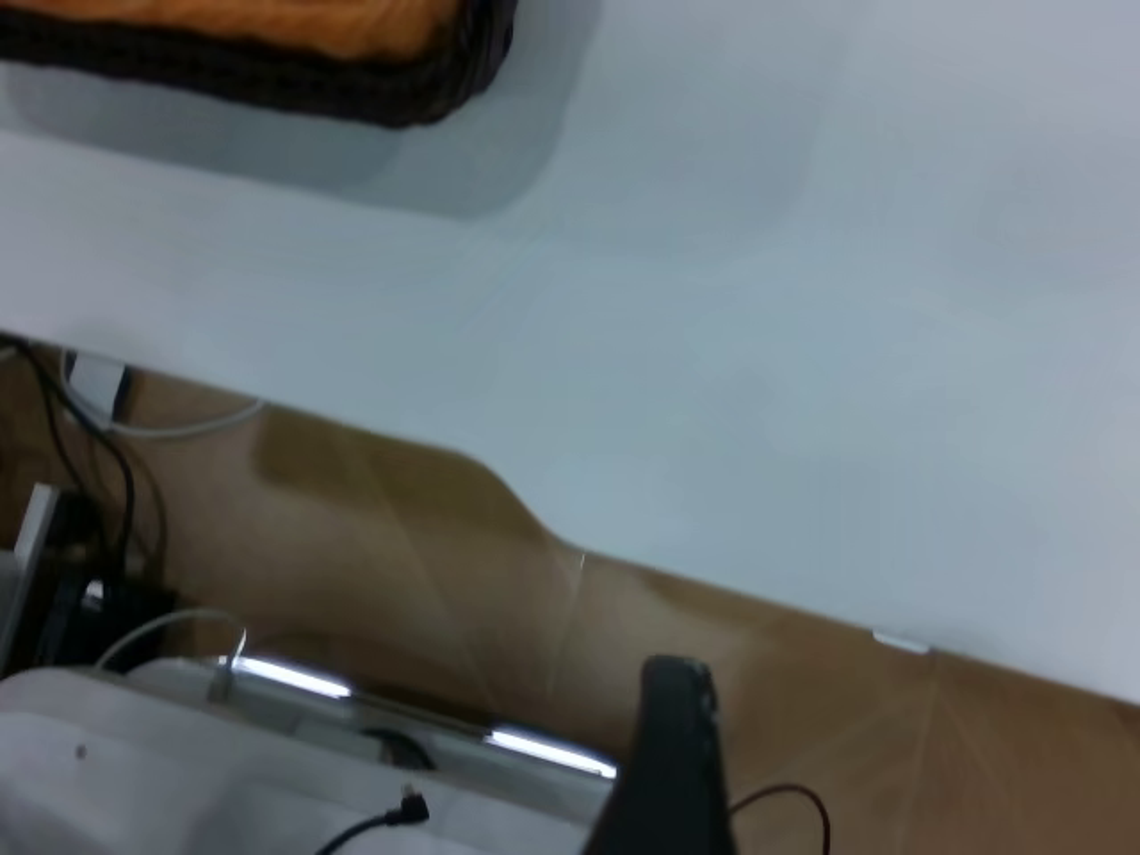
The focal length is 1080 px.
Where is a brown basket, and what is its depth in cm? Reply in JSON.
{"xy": [414, 93], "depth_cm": 41.1}
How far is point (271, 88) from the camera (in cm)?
43.2
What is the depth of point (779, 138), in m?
0.44
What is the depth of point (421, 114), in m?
0.42
